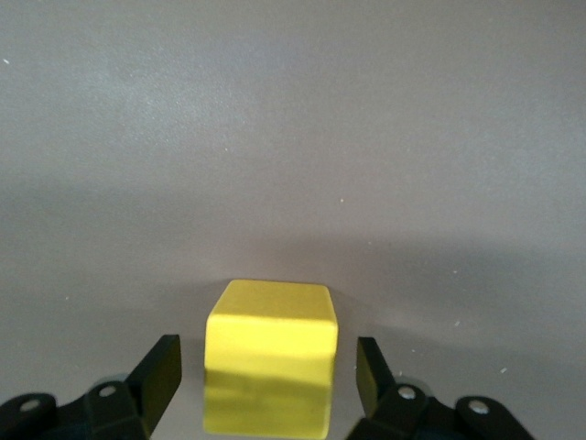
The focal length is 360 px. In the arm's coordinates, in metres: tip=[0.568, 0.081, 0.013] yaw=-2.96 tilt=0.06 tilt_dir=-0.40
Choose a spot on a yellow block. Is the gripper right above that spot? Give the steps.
Yellow block: at (269, 367)
Spot straight below the gripper: (271, 350)
Offset right in the image ~ 0.002 m
Offset up in the image ~ 0.005 m, ignoring height (the point only appears below the landing spot because of the viewpoint)
Image right, in the arm's axes = (cos(yaw), sin(yaw)) = (cos(-2.96), sin(-2.96)) = (-0.984, -0.181)
Image up, in the arm's axes = (-sin(yaw), cos(yaw)) = (0.181, -0.984)
Move = offset right * image right + offset up * image up = 0.002 * (-0.984, -0.181) + 0.005 * (0.181, -0.984) = (-0.001, -0.005) m
Goal = tip + move = (0.568, 0.081) + (-0.001, -0.005) = (0.567, 0.076) m
Distance to move = sqrt((-0.001)**2 + (-0.005)**2) = 0.005 m
Lined up (within 0.02 m)? 0.005 < 0.02, so yes
